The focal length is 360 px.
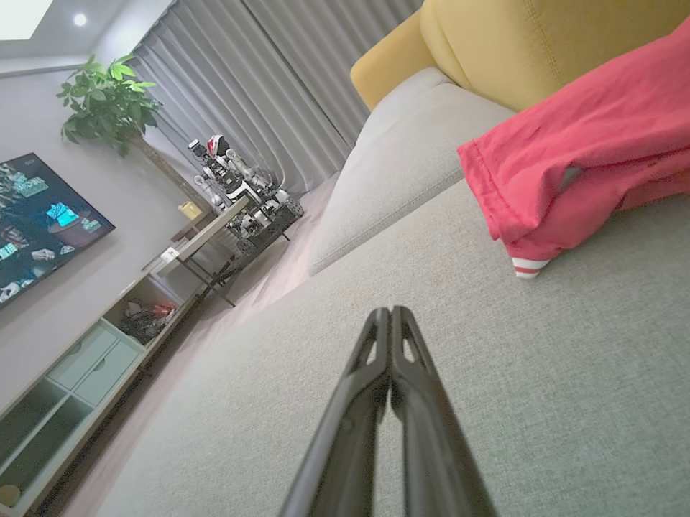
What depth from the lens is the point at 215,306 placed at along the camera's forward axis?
2.729 m

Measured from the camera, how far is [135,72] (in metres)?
3.697

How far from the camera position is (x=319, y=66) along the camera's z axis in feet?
11.286

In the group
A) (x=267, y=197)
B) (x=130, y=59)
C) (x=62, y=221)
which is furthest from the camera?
(x=130, y=59)

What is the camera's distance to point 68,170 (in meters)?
2.816

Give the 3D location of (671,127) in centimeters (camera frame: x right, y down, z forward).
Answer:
(18.4, -7.4, 17.7)

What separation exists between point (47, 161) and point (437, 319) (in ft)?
11.048

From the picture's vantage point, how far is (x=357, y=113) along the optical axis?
358.8 cm

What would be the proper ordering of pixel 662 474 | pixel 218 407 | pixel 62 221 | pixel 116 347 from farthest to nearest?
pixel 62 221 → pixel 116 347 → pixel 218 407 → pixel 662 474

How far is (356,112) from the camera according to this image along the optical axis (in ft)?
11.754

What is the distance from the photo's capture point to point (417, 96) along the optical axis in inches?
55.65

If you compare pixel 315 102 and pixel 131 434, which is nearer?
pixel 131 434

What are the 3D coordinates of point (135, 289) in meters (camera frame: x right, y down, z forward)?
(-1.428, 0.212, 2.603)

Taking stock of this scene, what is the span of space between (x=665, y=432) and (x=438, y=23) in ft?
5.114

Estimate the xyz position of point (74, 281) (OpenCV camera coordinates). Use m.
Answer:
(-1.734, 0.147, 2.456)

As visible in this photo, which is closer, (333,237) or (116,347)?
(333,237)

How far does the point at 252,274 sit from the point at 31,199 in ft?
4.810

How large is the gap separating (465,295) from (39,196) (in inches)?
121.86

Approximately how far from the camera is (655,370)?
149 millimetres

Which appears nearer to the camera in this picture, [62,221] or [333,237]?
[333,237]

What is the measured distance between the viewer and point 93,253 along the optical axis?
2.651 meters

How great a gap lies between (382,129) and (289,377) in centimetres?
111.2

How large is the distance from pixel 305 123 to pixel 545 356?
385.9 cm
